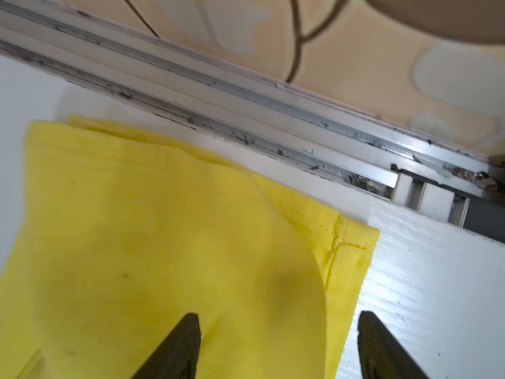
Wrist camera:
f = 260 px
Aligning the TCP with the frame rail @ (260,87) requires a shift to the left.
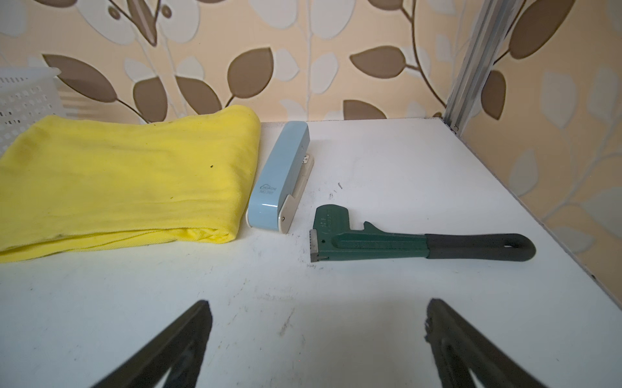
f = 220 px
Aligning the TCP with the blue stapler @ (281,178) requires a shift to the left.
